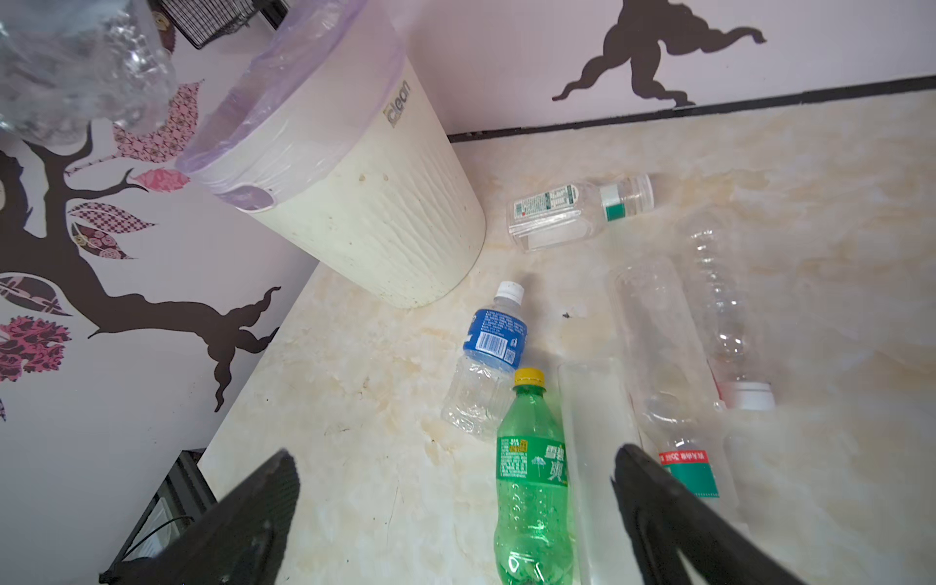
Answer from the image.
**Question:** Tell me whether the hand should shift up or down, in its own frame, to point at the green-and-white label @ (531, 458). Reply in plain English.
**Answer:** For pointing at the green-and-white label @ (531, 458), the required vertical shift in the gripper's frame is down.

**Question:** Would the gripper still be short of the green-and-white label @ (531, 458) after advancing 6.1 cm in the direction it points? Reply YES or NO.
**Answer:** YES.

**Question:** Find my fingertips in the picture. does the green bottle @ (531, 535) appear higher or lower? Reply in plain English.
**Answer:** In the picture, the green bottle @ (531, 535) appears lower than the fingertips.

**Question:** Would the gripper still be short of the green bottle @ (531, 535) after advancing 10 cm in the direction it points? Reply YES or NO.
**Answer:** NO.

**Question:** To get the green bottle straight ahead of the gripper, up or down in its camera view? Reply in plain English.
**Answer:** In this camera frame, the fingers aim at the green bottle once they move down.

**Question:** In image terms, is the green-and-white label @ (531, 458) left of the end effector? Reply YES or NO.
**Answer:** NO.

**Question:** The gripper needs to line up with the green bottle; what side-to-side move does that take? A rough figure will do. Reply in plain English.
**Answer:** The horizontal offset in the image from the tool tip to the green bottle is 6 cm to the right.

